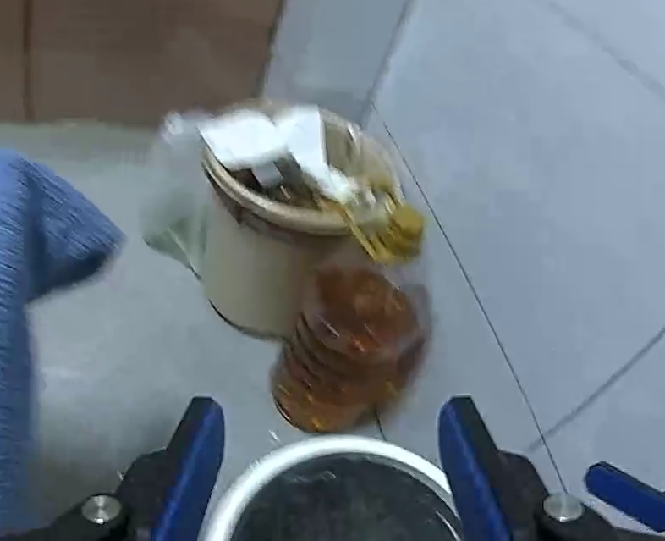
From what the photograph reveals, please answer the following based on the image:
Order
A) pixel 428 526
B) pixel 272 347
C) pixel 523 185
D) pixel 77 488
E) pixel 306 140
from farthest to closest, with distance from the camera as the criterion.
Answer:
pixel 272 347 → pixel 306 140 → pixel 77 488 → pixel 523 185 → pixel 428 526

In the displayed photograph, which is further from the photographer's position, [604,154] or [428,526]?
[428,526]

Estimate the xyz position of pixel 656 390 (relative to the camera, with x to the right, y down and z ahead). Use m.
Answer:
(0.245, 0.090, 0.330)

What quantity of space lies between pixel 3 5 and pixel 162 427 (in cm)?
74.4

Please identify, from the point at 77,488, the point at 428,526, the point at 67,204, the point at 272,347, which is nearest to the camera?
the point at 67,204

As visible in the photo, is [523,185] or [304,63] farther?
[304,63]

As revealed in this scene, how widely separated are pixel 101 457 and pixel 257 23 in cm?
74.8

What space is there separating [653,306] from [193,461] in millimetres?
365

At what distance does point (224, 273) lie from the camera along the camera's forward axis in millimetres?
738

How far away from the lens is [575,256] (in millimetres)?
421

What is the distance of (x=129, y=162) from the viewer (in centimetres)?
97.5

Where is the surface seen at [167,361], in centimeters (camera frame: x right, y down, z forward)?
(-24.4, 13.5, 73.3)

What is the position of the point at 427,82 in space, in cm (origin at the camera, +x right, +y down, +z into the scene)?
(12.8, -25.3, 66.2)

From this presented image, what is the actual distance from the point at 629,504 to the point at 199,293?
734mm

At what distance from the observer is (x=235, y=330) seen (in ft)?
2.66

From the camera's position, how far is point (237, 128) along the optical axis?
25.63 inches

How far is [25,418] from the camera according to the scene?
8.50 inches

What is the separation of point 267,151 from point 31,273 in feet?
1.40

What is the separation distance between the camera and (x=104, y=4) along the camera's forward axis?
0.74 meters

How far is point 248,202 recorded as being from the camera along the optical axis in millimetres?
602

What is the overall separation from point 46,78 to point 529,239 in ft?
2.80

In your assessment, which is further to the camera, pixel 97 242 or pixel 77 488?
pixel 77 488

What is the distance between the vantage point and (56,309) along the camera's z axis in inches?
28.58
